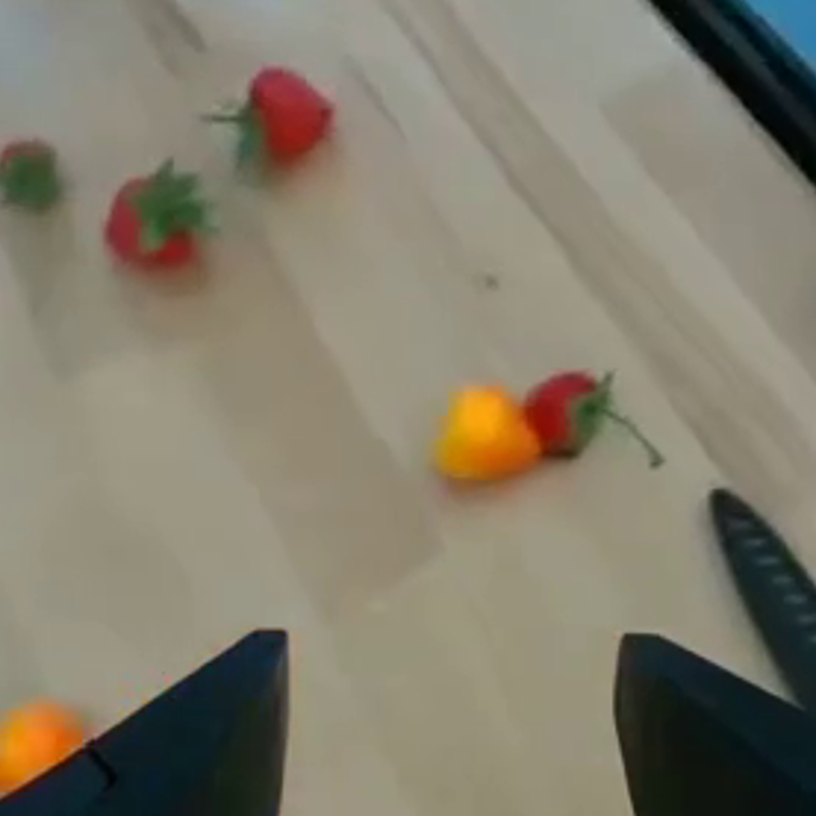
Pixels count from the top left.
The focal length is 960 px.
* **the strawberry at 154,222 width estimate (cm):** 3.6
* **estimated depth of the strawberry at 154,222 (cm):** 35.0
